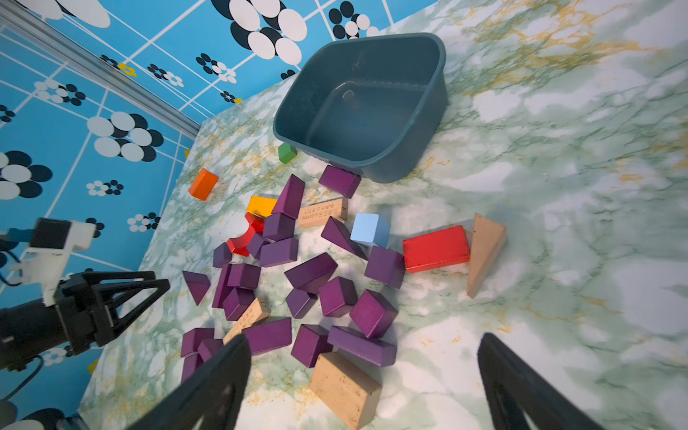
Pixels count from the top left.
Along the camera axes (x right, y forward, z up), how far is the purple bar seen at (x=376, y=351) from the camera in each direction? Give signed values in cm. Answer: (1.6, 20.6, -11.3)
